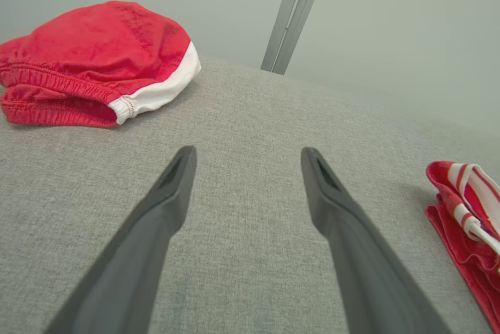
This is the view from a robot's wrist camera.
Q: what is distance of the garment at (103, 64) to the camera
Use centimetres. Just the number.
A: 22.7
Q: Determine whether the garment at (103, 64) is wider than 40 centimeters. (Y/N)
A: N.
